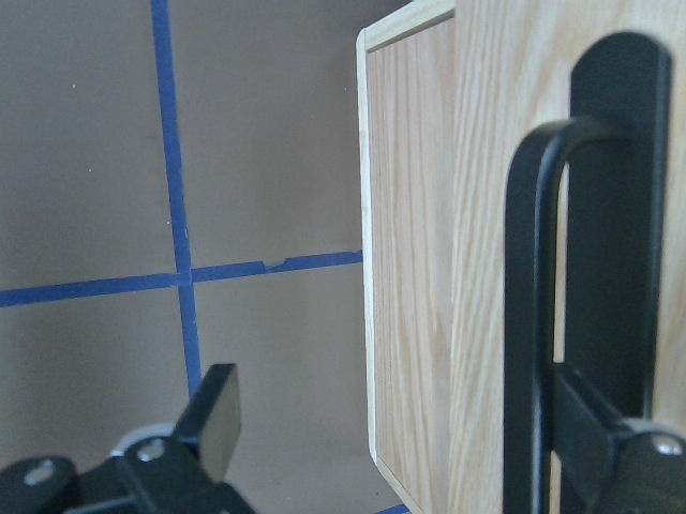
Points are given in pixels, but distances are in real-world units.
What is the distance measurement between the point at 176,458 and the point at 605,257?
128 mm

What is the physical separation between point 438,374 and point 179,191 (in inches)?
7.91

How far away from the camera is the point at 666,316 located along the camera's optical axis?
0.140 meters

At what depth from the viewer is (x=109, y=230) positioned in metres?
0.315

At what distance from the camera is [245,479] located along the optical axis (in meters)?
0.384

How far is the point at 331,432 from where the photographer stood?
406mm

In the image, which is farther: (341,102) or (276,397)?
(276,397)

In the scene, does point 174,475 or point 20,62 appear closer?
point 174,475

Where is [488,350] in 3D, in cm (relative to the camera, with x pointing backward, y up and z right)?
(-23.3, -4.4, 6.3)

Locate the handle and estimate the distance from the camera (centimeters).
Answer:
[525, 320], 13.4 centimeters

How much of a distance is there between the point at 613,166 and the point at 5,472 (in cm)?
16.6

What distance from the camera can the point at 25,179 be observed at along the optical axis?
0.292 meters

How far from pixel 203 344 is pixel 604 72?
0.294m

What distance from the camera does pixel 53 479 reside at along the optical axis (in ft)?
0.301

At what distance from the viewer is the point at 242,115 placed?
33.2cm

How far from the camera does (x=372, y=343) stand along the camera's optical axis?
389mm

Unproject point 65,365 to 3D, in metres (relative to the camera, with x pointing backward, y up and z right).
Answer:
(-0.320, -0.071, -0.183)

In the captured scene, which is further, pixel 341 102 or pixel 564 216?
pixel 341 102
